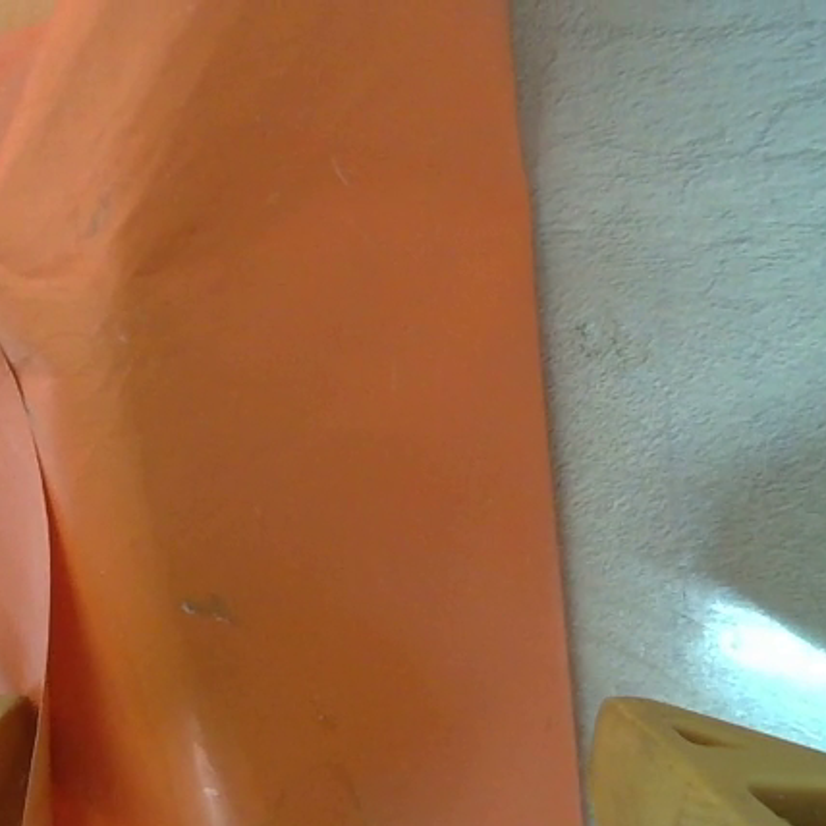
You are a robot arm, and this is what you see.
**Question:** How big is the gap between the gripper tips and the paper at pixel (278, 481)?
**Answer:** 3.2cm

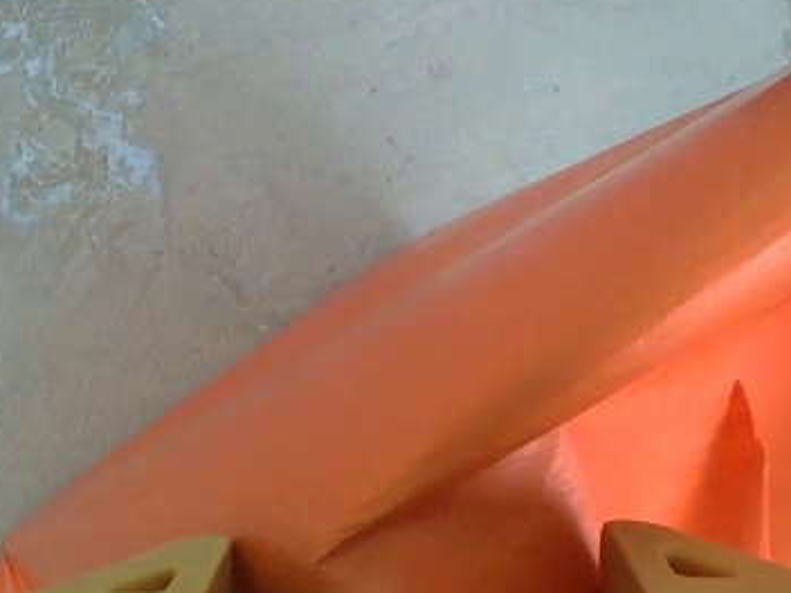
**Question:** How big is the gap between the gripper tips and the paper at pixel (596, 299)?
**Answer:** 3.7cm

